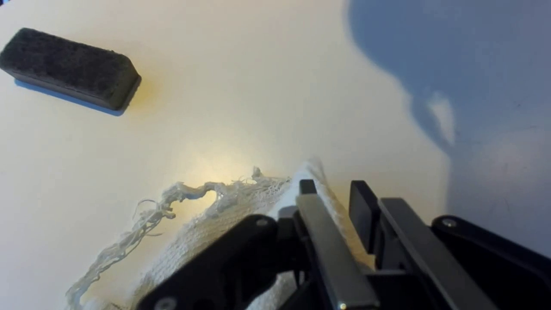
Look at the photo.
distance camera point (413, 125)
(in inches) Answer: 12.0 in
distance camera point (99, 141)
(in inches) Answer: 11.7 in
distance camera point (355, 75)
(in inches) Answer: 12.7 in
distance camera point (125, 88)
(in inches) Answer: 12.1 in
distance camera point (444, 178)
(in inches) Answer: 11.3 in
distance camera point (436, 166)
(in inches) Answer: 11.4 in
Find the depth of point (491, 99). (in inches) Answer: 12.4 in
